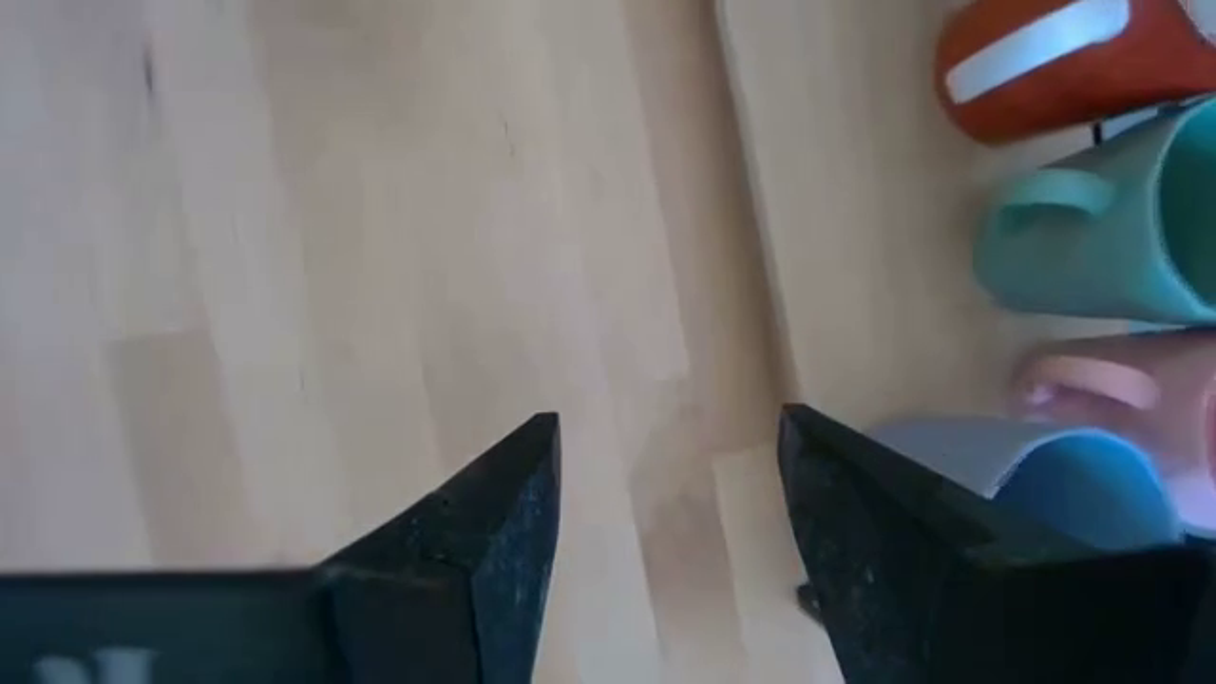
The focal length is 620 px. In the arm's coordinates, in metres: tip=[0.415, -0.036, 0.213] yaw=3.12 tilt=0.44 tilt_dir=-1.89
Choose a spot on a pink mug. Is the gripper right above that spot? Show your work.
Pink mug: at (1125, 382)
Where the gripper would land: (574, 403)
Error right in the picture: about 0.211 m
Error up in the picture: about 0.012 m
Picture right, in the arm's axes = (cos(yaw), sin(yaw)) = (cos(3.12), sin(3.12)) = (-1.000, 0.022)
Picture up, in the arm's axes = (-sin(yaw), cos(yaw)) = (-0.022, -1.000)
Move = error right * picture right + error up * picture up = 0.211 * (-1.000, 0.022) + 0.012 * (-0.022, -1.000) = (-0.211, -0.007) m
Goal = tip + move = (0.415, -0.036) + (-0.211, -0.007) = (0.204, -0.043) m
Distance to move = sqrt((-0.211)^2 + (-0.007)^2) = 0.211 m
Lined up (within 0.02 m)? 0.211 >= 0.02, so no
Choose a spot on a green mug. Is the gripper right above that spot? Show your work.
Green mug: at (1095, 246)
Where the gripper would land: (574, 403)
Error right in the picture: about 0.199 m
Error up in the picture: about 0.066 m
Picture right, in the arm's axes = (cos(yaw), sin(yaw)) = (cos(3.12), sin(3.12)) = (-1.000, 0.022)
Picture up, in the arm's axes = (-sin(yaw), cos(yaw)) = (-0.022, -1.000)
Move = error right * picture right + error up * picture up = 0.199 * (-1.000, 0.022) + 0.066 * (-0.022, -1.000) = (-0.200, -0.062) m
Goal = tip + move = (0.415, -0.036) + (-0.200, -0.062) = (0.215, -0.098) m
Distance to move = sqrt((-0.200)^2 + (-0.062)^2) = 0.209 m
Lined up (within 0.02 m)? 0.209 >= 0.02, so no
